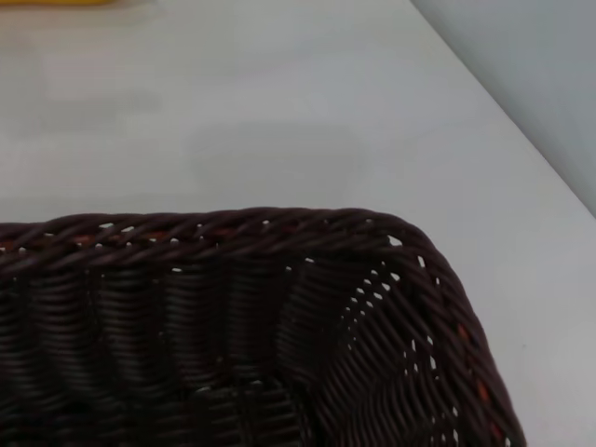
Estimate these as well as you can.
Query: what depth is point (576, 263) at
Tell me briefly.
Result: The estimated depth of point (576, 263) from the camera is 31.3 cm.
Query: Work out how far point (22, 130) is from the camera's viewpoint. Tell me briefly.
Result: Along the camera's viewing axis, point (22, 130) is 28.7 cm out.
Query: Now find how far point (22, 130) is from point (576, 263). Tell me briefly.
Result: From point (576, 263) to point (22, 130) it is 30.1 cm.
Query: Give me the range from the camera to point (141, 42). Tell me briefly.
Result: Along the camera's viewing axis, point (141, 42) is 33.3 cm out.
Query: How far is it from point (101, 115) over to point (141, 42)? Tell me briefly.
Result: As the crow flies, point (101, 115) to point (141, 42) is 5.9 cm.
